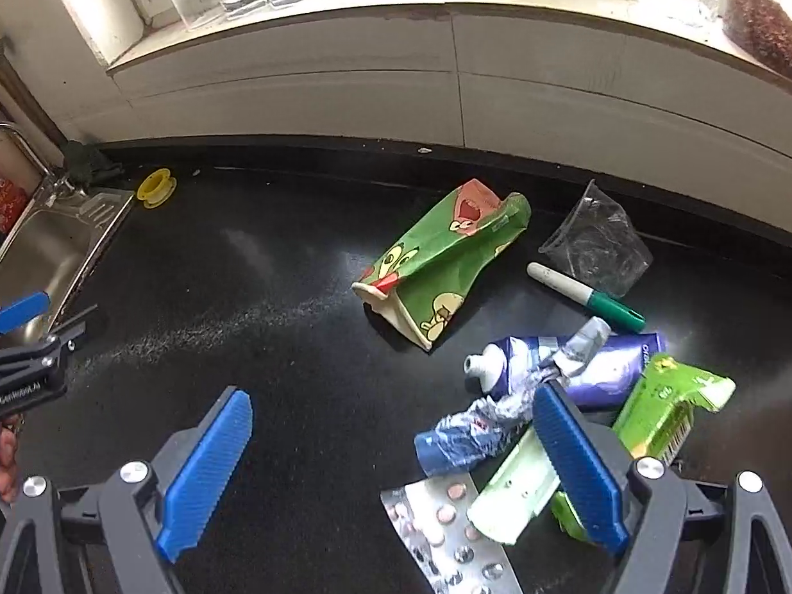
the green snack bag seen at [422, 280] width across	5.9 cm
